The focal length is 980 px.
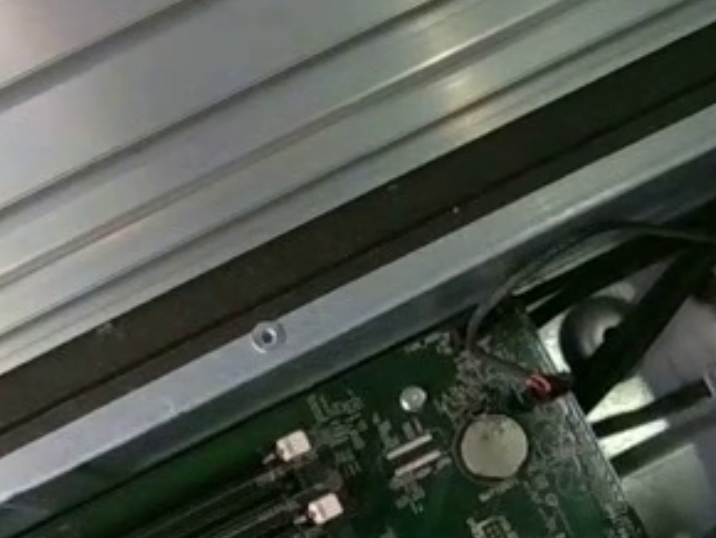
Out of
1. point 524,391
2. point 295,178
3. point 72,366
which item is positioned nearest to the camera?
point 72,366

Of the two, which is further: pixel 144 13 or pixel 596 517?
pixel 144 13

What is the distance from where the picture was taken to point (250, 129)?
13.73 inches

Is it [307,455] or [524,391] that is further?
[524,391]

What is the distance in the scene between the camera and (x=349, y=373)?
0.997 ft

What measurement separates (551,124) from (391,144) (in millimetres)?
187

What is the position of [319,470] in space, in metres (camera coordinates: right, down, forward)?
(-0.011, 0.058, 0.279)

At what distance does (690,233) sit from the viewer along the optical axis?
0.30 meters

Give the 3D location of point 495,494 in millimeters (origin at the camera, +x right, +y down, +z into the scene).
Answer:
(42, 69, 298)

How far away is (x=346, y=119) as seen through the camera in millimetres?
352

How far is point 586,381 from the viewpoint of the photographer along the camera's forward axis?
319mm

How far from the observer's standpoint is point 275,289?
15.6cm

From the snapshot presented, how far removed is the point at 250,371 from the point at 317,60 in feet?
0.73

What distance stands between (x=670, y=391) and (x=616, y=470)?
32mm

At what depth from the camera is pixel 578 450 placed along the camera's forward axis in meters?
0.30

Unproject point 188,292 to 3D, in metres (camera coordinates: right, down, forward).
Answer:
(-0.027, 0.004, 0.155)

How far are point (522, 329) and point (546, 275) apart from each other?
0.03 metres

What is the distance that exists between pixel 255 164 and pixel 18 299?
95 millimetres

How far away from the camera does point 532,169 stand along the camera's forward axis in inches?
6.44

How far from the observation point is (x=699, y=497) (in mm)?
316

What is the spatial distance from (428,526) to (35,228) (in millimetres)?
168

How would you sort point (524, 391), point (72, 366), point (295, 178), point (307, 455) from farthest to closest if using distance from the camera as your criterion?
point (295, 178) > point (524, 391) > point (307, 455) > point (72, 366)
